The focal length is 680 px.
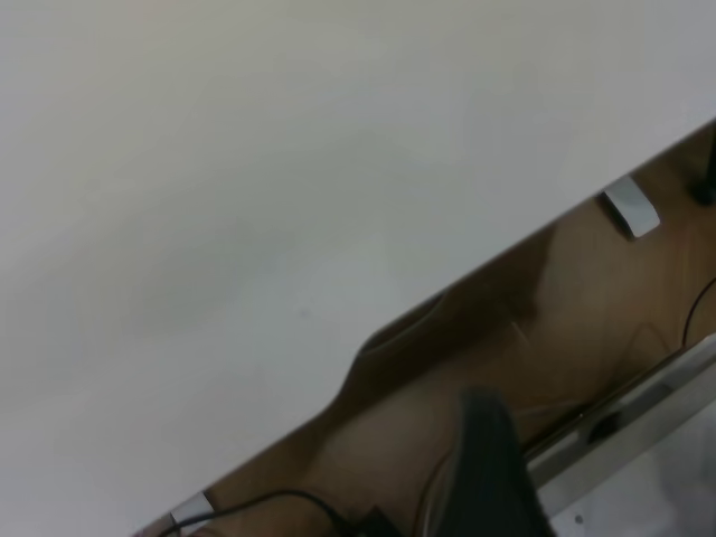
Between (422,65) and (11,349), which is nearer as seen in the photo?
(11,349)

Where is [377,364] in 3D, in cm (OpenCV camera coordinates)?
(2.3, 16.6, 129.7)

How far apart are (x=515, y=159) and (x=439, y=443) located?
2.866ft

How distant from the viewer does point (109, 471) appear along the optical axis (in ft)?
1.404

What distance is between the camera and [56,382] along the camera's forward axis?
439 mm

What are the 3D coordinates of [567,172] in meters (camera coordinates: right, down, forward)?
(0.143, -0.074, 0.487)

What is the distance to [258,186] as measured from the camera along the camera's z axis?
0.475 m

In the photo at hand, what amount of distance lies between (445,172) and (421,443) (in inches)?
34.37

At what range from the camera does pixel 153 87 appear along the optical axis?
489mm

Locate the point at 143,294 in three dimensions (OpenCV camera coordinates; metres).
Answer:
(-0.146, 0.012, 0.454)

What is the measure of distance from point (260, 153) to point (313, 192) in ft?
0.155

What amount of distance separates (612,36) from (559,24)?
4.0 cm

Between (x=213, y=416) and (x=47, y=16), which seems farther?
(x=47, y=16)

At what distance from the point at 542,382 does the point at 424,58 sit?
0.929 metres

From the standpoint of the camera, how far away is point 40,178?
470 mm

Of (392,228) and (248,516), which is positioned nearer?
(392,228)

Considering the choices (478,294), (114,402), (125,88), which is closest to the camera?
(114,402)

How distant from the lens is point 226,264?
46.1 cm

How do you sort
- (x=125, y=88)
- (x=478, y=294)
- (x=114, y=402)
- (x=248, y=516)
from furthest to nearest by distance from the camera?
(x=478, y=294), (x=248, y=516), (x=125, y=88), (x=114, y=402)

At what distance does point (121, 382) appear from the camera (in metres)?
0.440

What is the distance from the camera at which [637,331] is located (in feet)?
4.397

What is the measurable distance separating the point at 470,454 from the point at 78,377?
395 millimetres

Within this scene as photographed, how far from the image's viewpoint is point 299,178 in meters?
0.477
